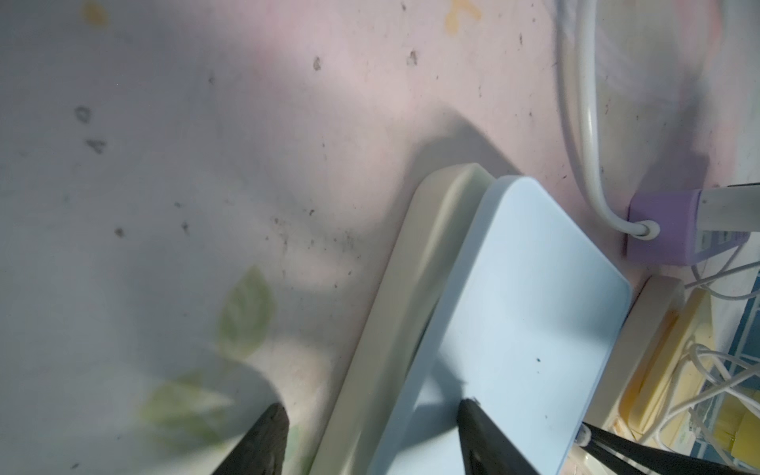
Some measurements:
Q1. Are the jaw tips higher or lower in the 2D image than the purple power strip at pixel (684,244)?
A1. lower

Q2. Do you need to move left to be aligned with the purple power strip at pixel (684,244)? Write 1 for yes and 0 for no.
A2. 0

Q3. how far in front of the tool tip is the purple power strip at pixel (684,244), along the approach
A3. ~9.9 cm

